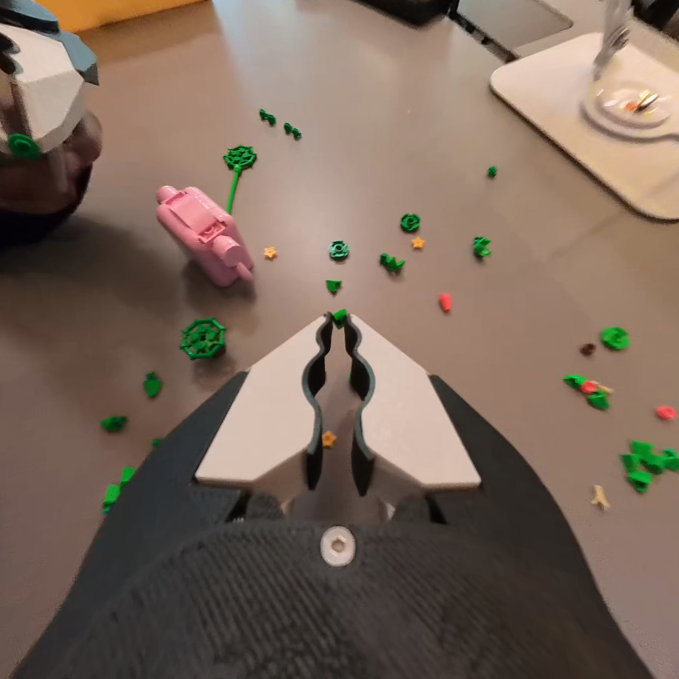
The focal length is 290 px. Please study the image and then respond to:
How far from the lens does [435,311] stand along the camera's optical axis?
0.694 feet

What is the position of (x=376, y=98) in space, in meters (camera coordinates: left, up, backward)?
(-0.038, 0.244, -0.302)

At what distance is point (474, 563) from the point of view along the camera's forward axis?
0.047m

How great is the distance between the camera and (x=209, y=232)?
185 mm

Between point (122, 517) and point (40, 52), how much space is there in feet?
0.688

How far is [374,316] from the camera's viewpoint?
21.1 centimetres

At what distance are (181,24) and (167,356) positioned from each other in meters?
0.425

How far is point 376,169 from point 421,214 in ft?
0.206

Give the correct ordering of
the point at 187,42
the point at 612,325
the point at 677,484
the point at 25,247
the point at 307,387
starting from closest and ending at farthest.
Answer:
1. the point at 307,387
2. the point at 677,484
3. the point at 612,325
4. the point at 25,247
5. the point at 187,42

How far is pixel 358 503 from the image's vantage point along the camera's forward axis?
16.7 centimetres

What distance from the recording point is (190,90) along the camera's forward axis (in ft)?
1.026

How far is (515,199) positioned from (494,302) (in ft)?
0.341

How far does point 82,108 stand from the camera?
14.5 centimetres

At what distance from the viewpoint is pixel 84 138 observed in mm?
178

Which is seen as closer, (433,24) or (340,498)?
(340,498)

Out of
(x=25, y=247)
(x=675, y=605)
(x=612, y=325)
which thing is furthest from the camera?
(x=25, y=247)

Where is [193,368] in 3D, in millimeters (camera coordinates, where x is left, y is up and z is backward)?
(99, -20, -201)

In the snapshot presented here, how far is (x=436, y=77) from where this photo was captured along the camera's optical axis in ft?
1.021

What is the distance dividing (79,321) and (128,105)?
0.245 metres

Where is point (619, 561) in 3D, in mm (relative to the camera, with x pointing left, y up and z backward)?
(-148, -117, -153)

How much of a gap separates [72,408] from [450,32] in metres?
0.519

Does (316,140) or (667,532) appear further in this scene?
(316,140)

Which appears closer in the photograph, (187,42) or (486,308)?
(486,308)
